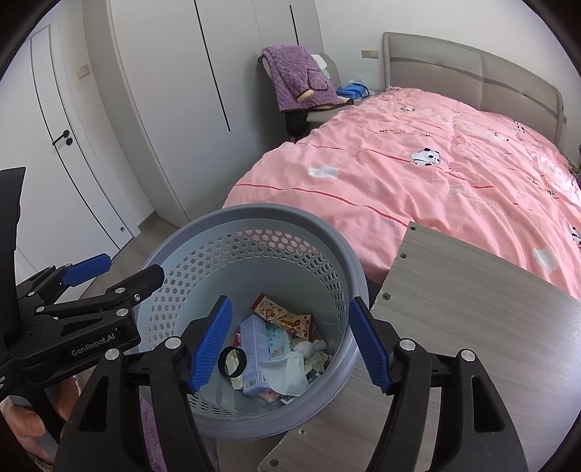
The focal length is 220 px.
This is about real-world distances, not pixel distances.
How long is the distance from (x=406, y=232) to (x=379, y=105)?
3.692 ft

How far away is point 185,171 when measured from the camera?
1.110 metres

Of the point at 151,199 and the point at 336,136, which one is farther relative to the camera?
the point at 151,199

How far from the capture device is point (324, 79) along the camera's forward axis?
1184 mm

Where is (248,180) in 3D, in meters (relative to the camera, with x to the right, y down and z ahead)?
(-0.116, -0.175, 0.601)

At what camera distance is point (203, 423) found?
115 mm

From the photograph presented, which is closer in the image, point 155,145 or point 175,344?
point 175,344

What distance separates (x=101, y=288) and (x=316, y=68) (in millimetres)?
2127

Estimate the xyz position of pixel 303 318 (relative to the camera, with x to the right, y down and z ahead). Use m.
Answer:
(0.022, 0.133, 0.381)

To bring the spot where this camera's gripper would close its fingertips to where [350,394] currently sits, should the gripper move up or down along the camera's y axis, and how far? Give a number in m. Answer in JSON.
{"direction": "down", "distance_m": 0.084}

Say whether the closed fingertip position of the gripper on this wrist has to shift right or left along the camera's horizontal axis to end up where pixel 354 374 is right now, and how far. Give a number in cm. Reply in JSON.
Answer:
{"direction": "right", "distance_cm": 5.2}

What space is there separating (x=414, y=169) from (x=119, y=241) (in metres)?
1.835

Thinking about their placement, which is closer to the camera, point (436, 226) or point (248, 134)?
point (436, 226)

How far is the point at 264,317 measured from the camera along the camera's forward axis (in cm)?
40.4

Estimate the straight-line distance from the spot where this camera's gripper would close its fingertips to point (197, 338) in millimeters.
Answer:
63

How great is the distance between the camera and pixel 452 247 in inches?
8.61

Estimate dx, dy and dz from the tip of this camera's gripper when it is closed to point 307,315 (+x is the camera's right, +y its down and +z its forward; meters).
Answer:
(0.028, 0.089, 0.249)

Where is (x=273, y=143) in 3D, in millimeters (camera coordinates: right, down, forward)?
(-131, -788, 1630)

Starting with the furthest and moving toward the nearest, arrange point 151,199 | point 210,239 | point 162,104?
point 151,199 → point 162,104 → point 210,239

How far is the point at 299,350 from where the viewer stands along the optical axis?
0.338 m

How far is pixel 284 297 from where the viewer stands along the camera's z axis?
1.258ft

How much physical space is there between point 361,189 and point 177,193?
1048mm

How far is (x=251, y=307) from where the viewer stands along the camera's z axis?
0.412 metres

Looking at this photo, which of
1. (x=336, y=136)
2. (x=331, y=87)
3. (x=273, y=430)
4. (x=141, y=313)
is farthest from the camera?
(x=331, y=87)

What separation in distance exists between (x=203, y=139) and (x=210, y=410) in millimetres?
1298

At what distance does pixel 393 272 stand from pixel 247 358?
0.279 meters

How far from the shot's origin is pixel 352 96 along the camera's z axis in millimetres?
1377
